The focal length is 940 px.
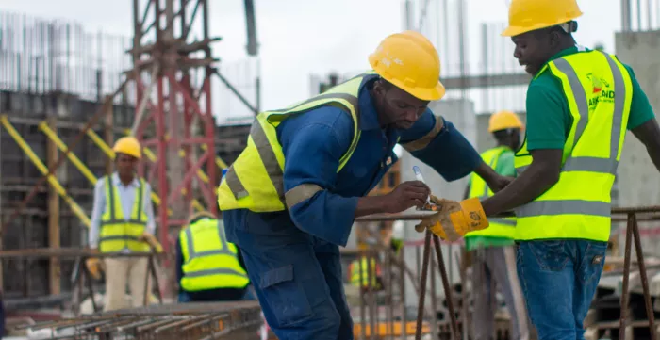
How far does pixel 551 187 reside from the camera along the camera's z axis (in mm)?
3943

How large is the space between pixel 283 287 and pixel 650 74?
997cm

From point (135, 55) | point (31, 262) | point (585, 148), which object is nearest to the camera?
point (585, 148)

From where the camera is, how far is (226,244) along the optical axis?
8.15 m

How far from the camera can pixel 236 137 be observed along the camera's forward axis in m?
26.7

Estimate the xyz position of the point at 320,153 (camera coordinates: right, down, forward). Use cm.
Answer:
(-4, -6, 369)

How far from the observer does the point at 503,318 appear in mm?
9734

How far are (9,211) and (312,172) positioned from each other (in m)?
18.0

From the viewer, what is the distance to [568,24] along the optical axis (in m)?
4.14

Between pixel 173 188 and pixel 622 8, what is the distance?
8869mm

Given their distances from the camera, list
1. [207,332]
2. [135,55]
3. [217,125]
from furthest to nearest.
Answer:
[217,125]
[135,55]
[207,332]

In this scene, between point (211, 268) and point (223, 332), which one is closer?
point (223, 332)

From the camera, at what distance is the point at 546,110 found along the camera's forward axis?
3877mm

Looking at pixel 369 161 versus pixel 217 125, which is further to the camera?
pixel 217 125

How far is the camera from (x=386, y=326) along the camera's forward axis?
10156mm

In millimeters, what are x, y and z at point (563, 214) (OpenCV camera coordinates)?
(978, 186, 3926)

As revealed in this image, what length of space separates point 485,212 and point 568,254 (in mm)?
397

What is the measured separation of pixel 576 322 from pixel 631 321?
4825mm

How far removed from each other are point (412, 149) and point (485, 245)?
134 inches

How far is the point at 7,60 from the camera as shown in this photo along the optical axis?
2295 centimetres

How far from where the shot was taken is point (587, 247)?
396cm

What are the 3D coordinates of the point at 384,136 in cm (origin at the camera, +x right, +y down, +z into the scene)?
(24, -15, 409)

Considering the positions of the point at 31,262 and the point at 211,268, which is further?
the point at 31,262
